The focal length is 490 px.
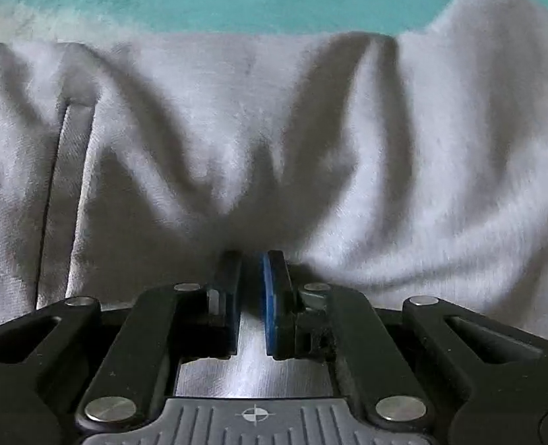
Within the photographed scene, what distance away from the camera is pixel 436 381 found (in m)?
0.081

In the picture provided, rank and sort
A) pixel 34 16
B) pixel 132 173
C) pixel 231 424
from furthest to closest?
pixel 34 16 > pixel 132 173 > pixel 231 424

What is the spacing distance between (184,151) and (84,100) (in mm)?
44

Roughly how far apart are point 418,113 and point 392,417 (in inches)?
5.47

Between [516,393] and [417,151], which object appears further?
[417,151]

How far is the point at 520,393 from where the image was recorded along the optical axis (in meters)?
0.066

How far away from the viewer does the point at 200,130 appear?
170mm

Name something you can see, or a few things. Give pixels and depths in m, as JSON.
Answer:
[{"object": "grey pants", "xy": [193, 140], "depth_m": 0.169}]

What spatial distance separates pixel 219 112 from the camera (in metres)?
0.172

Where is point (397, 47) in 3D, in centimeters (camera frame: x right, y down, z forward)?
(5.1, -7.0, 19.3)

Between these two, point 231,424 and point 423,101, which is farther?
point 423,101

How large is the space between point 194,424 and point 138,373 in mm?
15

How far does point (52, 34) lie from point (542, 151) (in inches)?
9.43

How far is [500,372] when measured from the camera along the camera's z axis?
7.1 centimetres

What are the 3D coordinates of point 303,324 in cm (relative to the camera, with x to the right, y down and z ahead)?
(0.6, 2.1, 10.4)

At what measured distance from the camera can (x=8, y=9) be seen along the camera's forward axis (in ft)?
0.772

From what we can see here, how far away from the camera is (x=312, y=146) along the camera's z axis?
17.2cm

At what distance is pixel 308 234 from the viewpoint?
6.63 inches
